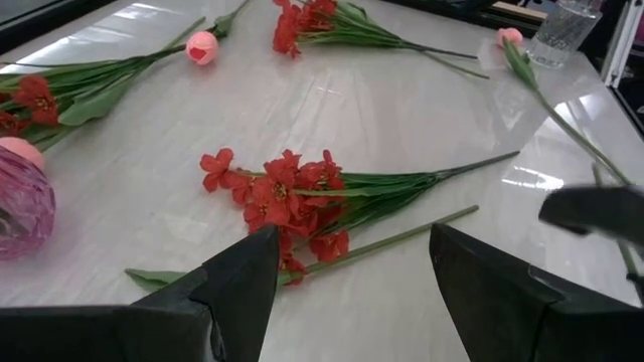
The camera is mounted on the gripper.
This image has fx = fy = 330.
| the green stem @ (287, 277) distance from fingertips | 11.1 cm |
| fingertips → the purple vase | 18.5 cm |
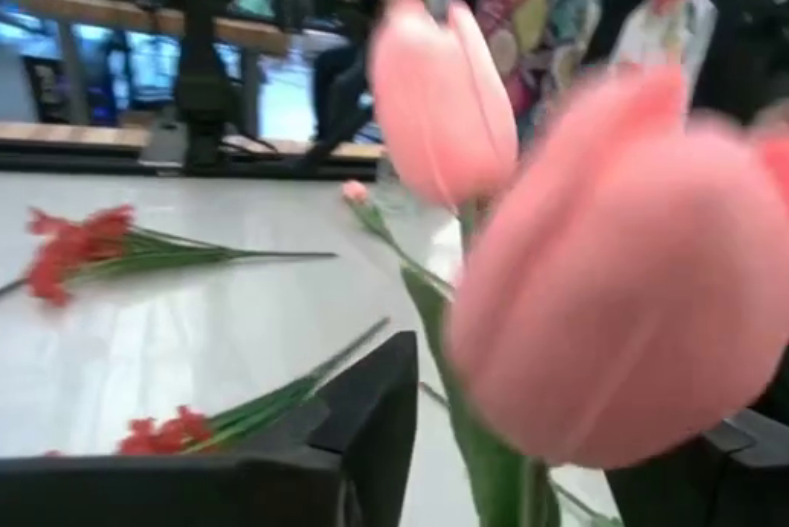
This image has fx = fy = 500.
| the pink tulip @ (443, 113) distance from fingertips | 5.5 cm |
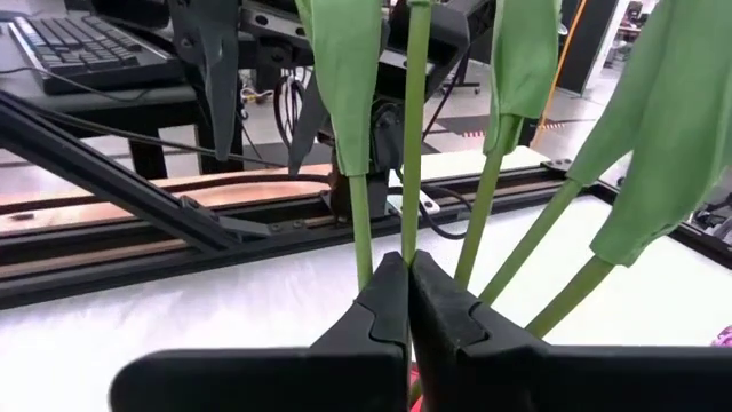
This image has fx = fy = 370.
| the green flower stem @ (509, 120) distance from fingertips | 5.0 cm |
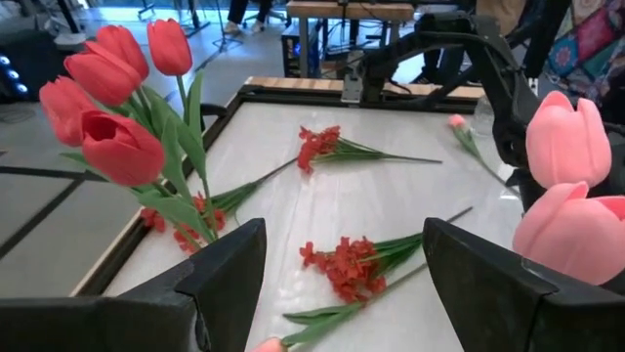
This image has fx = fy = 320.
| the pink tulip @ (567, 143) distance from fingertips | 11.8 cm |
